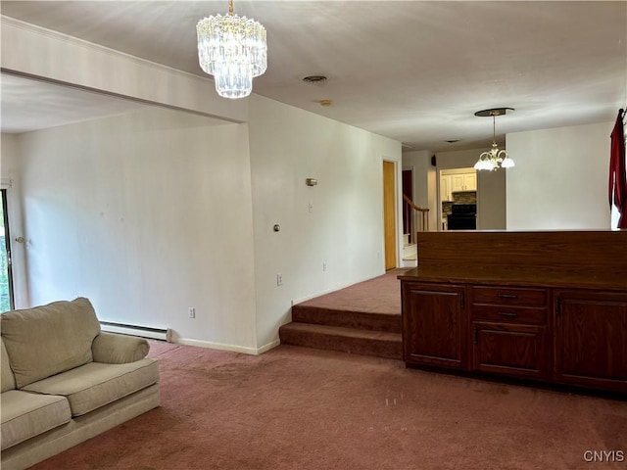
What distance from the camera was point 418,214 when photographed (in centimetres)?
966

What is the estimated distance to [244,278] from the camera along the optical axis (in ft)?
15.6

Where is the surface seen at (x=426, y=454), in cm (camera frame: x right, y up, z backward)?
(68, -133, -275)

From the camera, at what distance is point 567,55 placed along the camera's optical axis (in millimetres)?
3699

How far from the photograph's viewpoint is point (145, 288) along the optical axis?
548 cm

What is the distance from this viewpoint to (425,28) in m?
3.08

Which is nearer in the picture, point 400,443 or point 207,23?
point 207,23

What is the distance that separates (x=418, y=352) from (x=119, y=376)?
249 centimetres

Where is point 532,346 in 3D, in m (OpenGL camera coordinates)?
(1.75, -0.89, -3.63)

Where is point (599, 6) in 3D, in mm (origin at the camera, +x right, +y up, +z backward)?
(1766, 1414, -2816)

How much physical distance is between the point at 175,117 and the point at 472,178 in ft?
28.4

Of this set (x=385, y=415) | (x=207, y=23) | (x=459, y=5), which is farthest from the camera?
(x=385, y=415)

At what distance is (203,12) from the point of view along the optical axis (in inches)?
106

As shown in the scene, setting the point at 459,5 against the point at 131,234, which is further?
the point at 131,234

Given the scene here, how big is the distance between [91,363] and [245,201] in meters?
2.06

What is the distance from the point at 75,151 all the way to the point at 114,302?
2.06m

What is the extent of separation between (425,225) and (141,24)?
7.82 metres

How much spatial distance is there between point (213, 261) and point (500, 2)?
3.56 metres

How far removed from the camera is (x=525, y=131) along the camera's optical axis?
7.44m

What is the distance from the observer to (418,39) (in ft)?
10.7

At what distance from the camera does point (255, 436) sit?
3059 mm

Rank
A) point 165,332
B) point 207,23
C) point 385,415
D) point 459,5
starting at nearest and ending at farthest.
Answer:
point 207,23
point 459,5
point 385,415
point 165,332

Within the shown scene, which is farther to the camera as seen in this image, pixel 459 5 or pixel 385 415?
pixel 385 415
